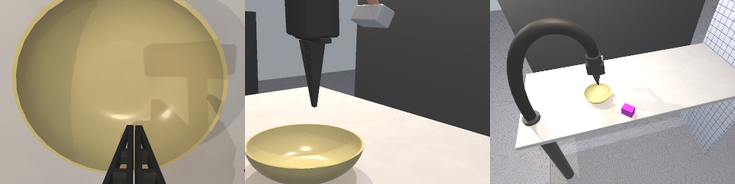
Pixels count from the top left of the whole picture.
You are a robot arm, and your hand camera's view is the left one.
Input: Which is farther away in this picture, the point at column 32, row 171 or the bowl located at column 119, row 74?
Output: point at column 32, row 171
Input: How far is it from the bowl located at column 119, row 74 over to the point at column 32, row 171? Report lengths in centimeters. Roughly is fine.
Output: 15
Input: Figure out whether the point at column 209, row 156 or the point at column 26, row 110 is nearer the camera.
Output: point at column 26, row 110
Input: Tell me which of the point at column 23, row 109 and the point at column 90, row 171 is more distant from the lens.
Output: point at column 90, row 171
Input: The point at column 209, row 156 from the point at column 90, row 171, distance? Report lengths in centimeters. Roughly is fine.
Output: 13
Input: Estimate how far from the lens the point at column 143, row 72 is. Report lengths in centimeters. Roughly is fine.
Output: 21
